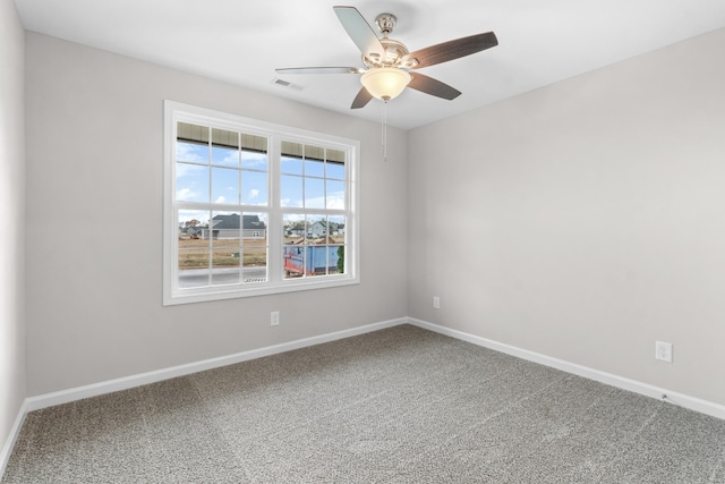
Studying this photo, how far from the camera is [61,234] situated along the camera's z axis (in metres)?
2.43

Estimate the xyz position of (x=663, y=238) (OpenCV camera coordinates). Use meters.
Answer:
(2.10, -0.02, 2.52)

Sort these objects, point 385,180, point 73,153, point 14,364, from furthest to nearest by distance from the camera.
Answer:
point 385,180 > point 73,153 > point 14,364

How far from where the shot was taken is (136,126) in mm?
2703

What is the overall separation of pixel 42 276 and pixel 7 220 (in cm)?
63

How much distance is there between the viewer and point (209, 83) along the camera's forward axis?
9.96 feet

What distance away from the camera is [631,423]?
7.28 feet

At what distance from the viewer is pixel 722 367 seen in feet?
7.54

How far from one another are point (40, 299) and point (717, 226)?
4410mm

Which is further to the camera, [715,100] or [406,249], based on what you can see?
[406,249]

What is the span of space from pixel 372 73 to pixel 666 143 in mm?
2114

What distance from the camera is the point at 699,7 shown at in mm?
2082

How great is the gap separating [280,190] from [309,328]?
4.63 ft

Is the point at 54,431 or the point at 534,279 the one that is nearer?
the point at 54,431

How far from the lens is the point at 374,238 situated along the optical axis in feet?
13.8

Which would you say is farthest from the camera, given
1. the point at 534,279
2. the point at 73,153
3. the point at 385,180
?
the point at 385,180

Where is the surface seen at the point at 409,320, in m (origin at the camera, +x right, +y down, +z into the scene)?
(0.59, 0.98, 4.53)

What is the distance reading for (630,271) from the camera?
8.80 feet

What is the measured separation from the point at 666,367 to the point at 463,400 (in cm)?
143

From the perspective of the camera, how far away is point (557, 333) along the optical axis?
312 cm

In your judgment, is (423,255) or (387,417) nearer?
(387,417)

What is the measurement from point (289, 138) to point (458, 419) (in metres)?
2.83

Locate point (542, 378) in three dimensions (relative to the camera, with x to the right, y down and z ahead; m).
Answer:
(1.45, 1.10, 2.91)
